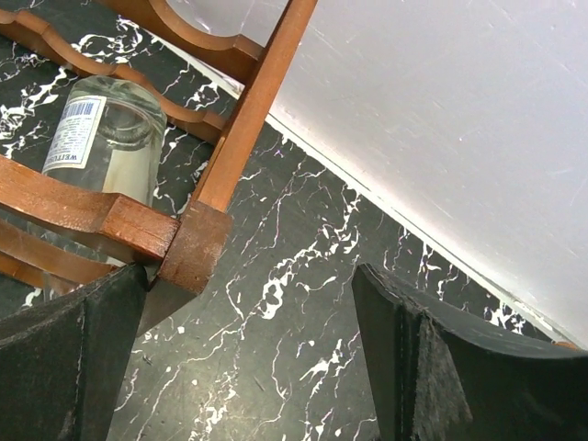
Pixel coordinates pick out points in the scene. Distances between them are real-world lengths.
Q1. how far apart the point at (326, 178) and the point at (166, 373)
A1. Approximately 11.2 inches.

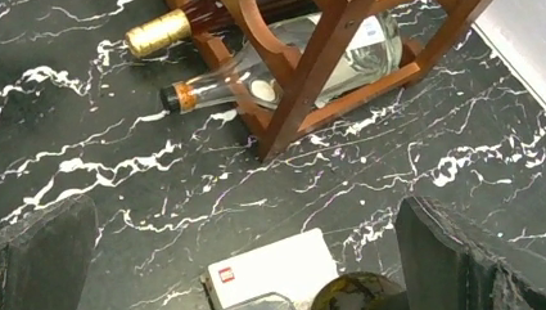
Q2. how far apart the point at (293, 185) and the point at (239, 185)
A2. Approximately 2.2 inches.

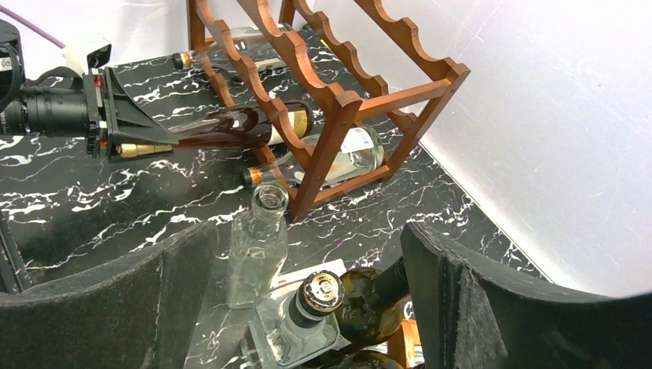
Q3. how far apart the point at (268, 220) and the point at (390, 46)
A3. Approximately 24.4 inches.

